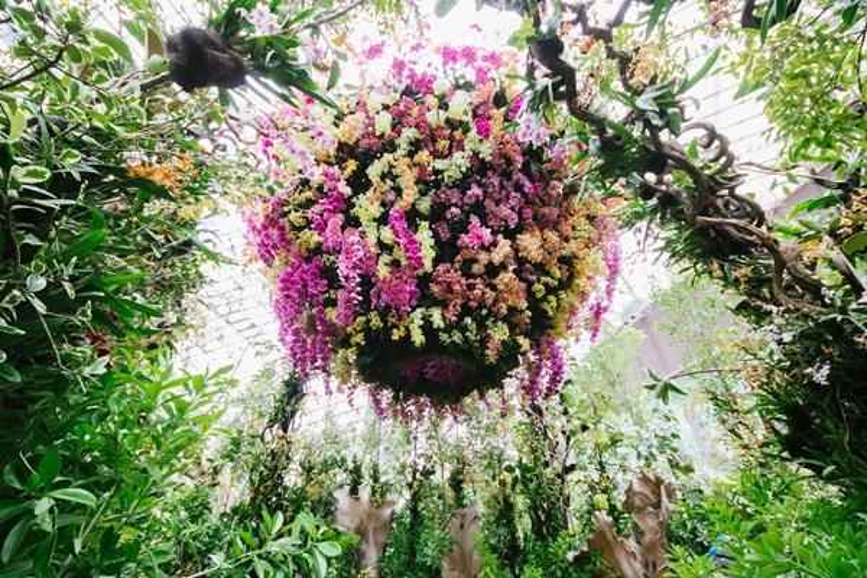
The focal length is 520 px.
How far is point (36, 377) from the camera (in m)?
1.867
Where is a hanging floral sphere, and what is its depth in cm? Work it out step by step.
Position in the image: (431, 236)
Edge pixels: (263, 149), (596, 320)
Size in pixels = √((596 - 263)² + (320 - 149)²) = 374 px
Real size ≈ 244.5 cm
Distance from the camera = focal length · real size / size in pixels = 520 · 244.5 / 374 = 339.9 cm
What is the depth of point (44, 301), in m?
1.884
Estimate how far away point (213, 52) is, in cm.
195.9
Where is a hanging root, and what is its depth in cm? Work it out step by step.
Position in the image: (204, 61)
Edge pixels: (166, 45), (246, 77)
Size in pixels = √((246 - 166)² + (77 - 45)²) = 86 px
Real size ≈ 32.4 cm
Distance from the camera = focal length · real size / size in pixels = 520 · 32.4 / 86 = 195.9 cm
